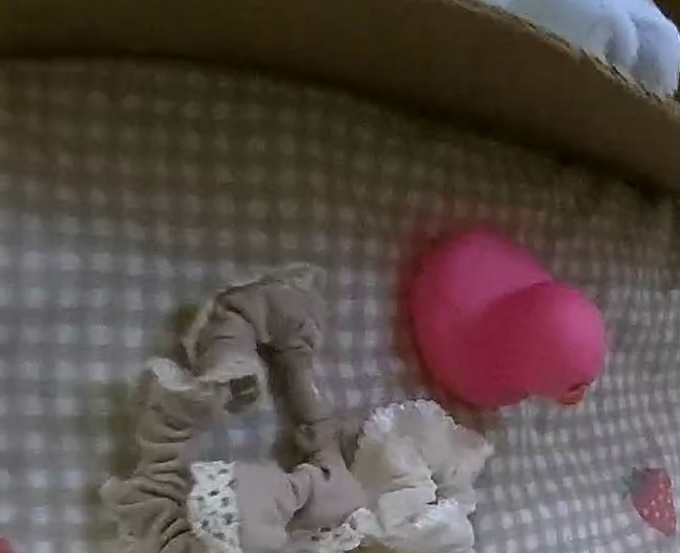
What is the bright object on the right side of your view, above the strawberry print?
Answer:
It is a pink rubber duck.
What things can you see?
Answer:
A pink rubber duck, fabric scrunchies, and a checkered cloth with strawberries.
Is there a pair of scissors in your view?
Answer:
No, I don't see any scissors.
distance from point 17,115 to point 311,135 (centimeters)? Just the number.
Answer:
6.8
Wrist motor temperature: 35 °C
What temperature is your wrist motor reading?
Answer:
My wrist motor is reading 35 °C.
